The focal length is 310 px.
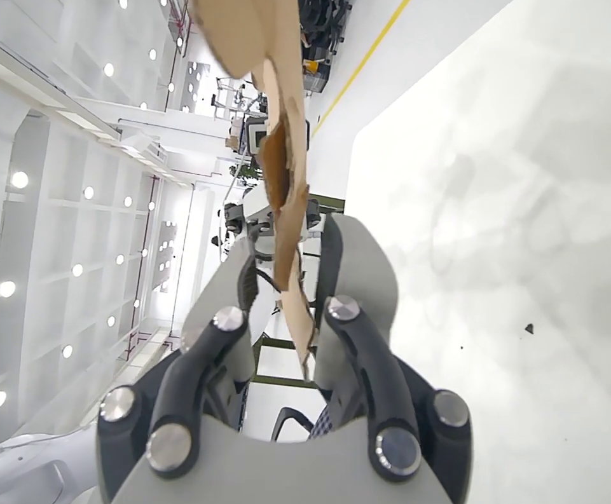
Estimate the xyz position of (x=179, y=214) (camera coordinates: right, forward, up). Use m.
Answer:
(-2.873, 6.731, 0.850)

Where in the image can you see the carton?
(247, 11)

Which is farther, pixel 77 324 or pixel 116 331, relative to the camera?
pixel 116 331

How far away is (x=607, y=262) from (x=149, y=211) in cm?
763.9

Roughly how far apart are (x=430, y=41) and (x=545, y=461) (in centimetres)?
162.8

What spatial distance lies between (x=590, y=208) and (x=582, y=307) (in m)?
0.069

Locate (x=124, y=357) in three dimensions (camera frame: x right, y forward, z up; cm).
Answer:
(-375.6, 613.0, -219.4)

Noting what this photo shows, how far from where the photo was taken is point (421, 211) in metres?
0.407

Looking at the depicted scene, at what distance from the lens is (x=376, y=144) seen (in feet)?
1.914

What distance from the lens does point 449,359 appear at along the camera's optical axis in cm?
32.4

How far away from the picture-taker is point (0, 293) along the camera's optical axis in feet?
11.676

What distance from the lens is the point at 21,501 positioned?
0.365 metres

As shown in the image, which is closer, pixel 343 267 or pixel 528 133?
pixel 343 267

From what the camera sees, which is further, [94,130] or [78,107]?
[94,130]

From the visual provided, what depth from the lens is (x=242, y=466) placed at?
56mm

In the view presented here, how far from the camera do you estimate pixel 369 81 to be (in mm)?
2010

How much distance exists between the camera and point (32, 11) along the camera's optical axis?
9.908ft

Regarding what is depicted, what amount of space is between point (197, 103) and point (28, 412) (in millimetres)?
6128
